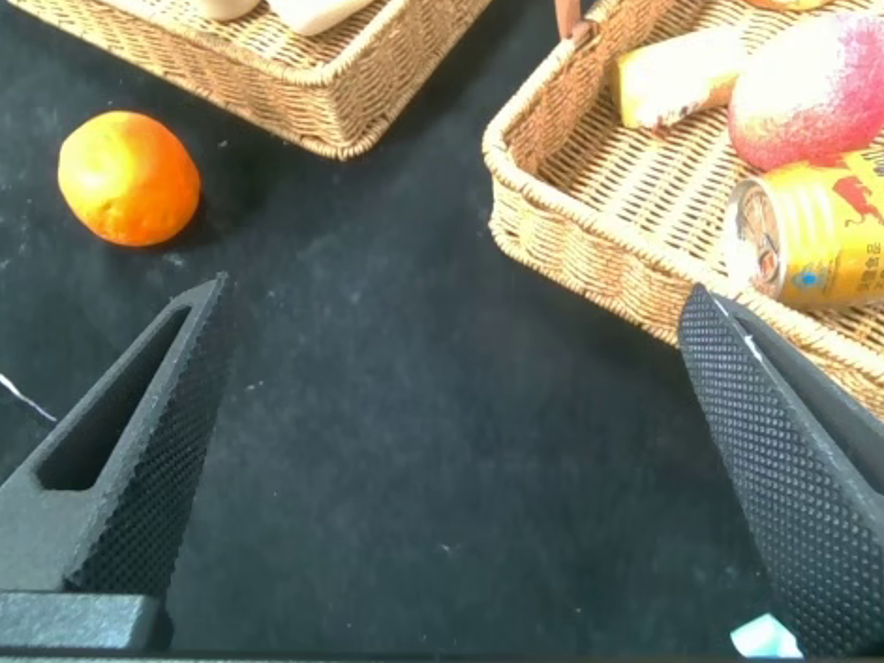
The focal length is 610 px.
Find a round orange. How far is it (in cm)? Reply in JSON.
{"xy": [130, 175], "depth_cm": 32.5}
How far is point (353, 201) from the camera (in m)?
0.37
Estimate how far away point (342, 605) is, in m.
0.28
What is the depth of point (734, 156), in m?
0.33
